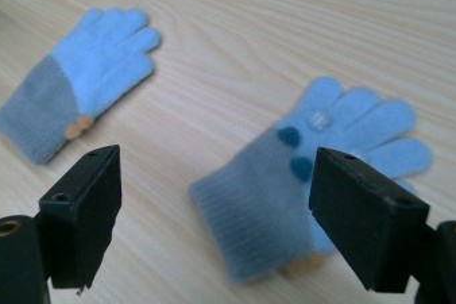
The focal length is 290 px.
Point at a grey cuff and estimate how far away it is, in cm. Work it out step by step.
Pixel: (33, 118)
Endpoints: (15, 143), (69, 83)
Size in the image = √((69 - 15)² + (143 - 83)²) = 81 px
Physical size ≈ 5.4 cm
Depth = focal length × physical size / size in the image = 290 × 5.4 / 81 = 19.3 cm
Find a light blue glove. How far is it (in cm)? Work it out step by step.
Pixel: (99, 62)
Endpoints: (19, 147), (145, 15)
Size in the image = √((145 - 19)² + (147 - 15)²) = 182 px
Physical size ≈ 13.3 cm
Depth = focal length × physical size / size in the image = 290 × 13.3 / 182 = 21.2 cm
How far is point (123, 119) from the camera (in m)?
0.202
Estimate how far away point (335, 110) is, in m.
0.172
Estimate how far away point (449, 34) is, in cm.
18.6
